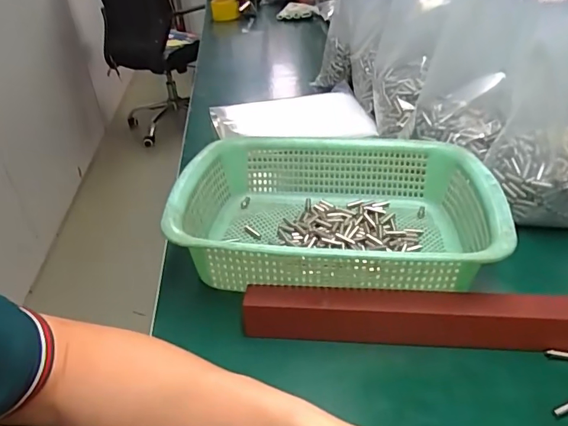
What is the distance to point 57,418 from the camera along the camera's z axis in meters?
0.318

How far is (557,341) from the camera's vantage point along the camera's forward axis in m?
0.371

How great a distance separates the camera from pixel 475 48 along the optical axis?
0.565 metres

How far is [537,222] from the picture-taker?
50.4 centimetres

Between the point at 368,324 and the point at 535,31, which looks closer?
the point at 368,324

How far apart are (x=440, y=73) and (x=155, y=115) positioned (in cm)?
231.4

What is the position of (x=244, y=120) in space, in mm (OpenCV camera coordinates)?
(-69, -160, 811)

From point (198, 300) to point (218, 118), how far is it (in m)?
0.427

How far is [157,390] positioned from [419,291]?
218mm

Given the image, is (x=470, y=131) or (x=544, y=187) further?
(x=470, y=131)

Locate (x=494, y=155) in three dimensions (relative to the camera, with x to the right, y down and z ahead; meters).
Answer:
(0.231, -0.063, 0.514)

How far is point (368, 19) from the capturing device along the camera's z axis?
2.611 ft

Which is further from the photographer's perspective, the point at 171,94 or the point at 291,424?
the point at 171,94

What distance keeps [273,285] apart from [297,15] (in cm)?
124.1

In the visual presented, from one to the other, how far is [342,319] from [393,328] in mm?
41

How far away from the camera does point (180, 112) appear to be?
2.546 metres

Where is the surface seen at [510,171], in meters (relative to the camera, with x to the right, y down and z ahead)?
(0.238, -0.044, 0.492)

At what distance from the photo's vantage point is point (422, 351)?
381mm

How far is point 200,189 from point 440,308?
25.8 cm

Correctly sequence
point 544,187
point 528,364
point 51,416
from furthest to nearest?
point 544,187, point 528,364, point 51,416

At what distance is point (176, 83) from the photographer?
8.357 feet

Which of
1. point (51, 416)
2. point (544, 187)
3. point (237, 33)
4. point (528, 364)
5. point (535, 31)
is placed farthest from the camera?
point (237, 33)

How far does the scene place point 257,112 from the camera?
0.804 metres
